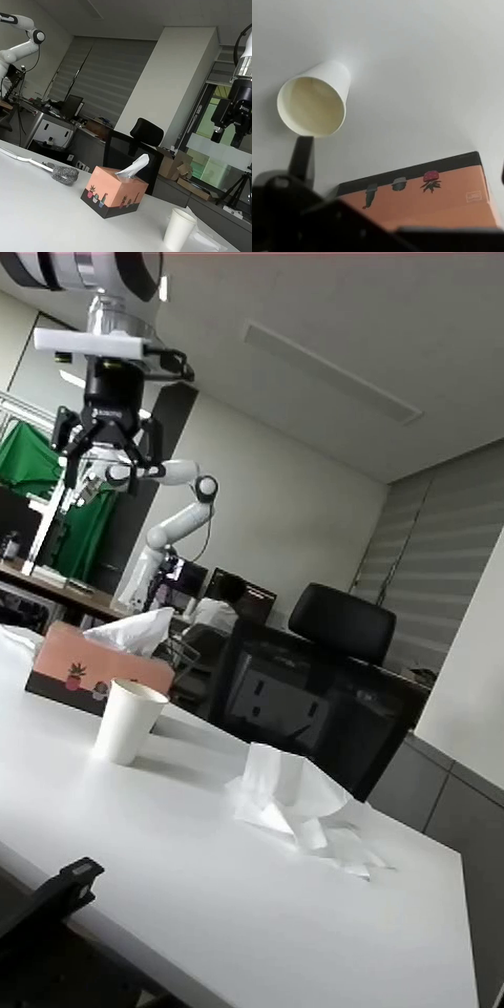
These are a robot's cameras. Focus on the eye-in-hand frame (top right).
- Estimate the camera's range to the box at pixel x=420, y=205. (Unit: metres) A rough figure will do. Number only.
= 0.49
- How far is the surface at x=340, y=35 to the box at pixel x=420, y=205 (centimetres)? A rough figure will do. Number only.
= 26
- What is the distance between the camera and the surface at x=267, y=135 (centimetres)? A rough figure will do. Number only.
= 59
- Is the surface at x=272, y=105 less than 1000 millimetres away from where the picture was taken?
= Yes
